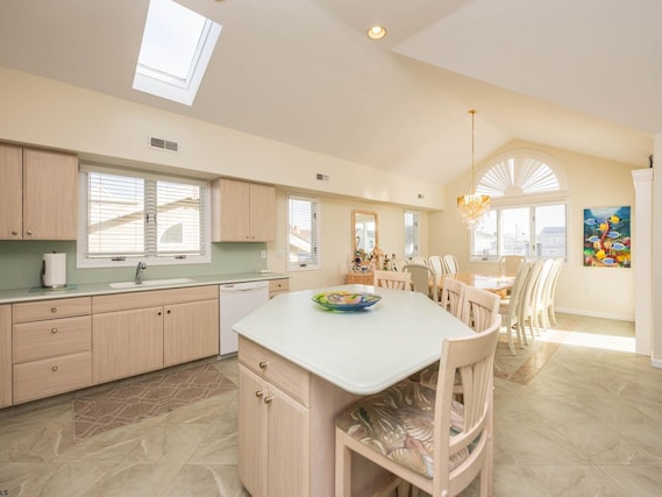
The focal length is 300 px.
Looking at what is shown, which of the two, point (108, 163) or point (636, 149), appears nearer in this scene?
point (108, 163)

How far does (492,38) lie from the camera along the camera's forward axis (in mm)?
2431

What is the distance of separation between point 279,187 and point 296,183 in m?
0.30

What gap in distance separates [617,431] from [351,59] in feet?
12.7

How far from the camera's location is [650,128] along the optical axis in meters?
2.86

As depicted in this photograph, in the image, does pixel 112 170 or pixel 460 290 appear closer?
pixel 460 290

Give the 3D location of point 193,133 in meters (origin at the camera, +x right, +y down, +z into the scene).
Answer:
(-1.47, -1.25, 3.29)

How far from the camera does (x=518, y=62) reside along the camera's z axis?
8.38ft

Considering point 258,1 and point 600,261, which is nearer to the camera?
point 258,1

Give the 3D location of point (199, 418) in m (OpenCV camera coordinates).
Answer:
(-0.99, 1.29, 2.30)

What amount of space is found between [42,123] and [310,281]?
344 centimetres

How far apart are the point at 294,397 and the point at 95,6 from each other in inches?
118

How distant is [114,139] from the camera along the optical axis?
285 cm

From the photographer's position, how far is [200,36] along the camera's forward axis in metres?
2.89

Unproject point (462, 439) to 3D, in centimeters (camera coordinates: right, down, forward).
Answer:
(45, 64, 97)

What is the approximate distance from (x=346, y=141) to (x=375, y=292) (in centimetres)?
280

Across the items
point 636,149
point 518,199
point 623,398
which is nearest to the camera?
point 623,398

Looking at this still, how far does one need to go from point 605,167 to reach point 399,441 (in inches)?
245

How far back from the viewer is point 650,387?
8.25 feet

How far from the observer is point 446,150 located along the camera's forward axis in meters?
5.59

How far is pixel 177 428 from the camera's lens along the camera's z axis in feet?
7.14

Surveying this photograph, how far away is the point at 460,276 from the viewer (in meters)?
4.29

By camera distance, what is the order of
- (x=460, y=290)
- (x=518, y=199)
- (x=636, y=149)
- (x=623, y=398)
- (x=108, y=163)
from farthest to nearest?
1. (x=518, y=199)
2. (x=636, y=149)
3. (x=108, y=163)
4. (x=623, y=398)
5. (x=460, y=290)
